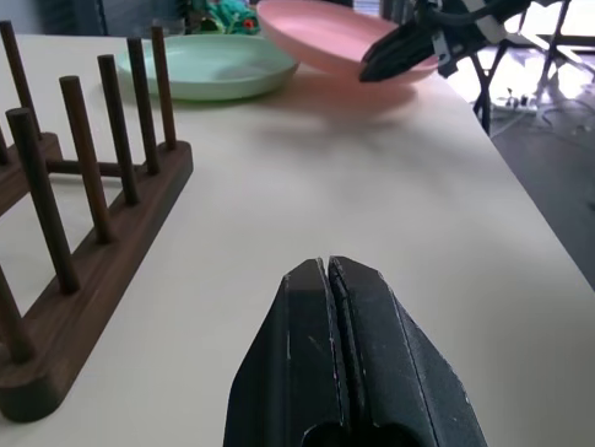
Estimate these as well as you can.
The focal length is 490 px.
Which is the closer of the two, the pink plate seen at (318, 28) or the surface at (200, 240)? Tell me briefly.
Pretty sure it's the surface at (200, 240).
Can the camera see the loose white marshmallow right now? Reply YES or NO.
NO
